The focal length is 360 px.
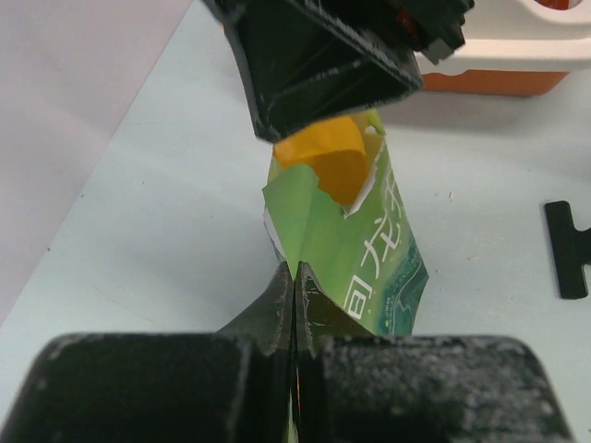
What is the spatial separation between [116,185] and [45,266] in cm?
16.3

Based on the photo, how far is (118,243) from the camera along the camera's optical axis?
519mm

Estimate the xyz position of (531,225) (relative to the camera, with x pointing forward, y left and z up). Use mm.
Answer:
(397, -259, -1)

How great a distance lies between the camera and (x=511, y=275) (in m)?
0.39

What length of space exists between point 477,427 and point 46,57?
59.0cm

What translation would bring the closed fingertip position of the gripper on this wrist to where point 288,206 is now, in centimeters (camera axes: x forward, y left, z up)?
(1.0, 0.3, 2.6)

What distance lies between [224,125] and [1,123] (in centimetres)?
27.3

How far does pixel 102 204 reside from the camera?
54.4cm

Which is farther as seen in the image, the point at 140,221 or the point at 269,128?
the point at 140,221

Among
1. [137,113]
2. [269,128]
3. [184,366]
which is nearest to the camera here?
[184,366]

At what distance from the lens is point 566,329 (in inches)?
14.39

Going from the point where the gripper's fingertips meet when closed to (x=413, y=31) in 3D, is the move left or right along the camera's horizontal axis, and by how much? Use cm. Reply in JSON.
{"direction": "right", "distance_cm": 4.3}

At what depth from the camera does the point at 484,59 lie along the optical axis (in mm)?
363

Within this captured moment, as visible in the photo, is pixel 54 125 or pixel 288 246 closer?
pixel 288 246

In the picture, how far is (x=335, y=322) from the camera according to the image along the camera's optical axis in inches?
3.40

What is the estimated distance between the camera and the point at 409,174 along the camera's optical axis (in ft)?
1.46

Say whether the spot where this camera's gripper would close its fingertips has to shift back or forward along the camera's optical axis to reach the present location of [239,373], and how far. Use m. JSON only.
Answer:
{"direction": "back", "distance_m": 0.114}

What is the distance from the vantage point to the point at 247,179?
0.49 meters

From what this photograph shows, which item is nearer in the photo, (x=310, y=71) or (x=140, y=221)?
(x=310, y=71)

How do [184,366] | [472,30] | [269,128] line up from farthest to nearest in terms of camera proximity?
[472,30]
[269,128]
[184,366]

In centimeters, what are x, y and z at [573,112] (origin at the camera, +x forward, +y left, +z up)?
(41.7, -32.1, 13.1)

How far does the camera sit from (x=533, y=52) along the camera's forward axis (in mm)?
344

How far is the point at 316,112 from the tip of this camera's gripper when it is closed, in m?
0.07

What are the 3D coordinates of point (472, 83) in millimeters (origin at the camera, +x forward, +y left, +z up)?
(431, -209, 170)

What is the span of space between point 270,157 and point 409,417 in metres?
0.48

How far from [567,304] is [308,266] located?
0.36 m

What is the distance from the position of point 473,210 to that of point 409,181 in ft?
0.26
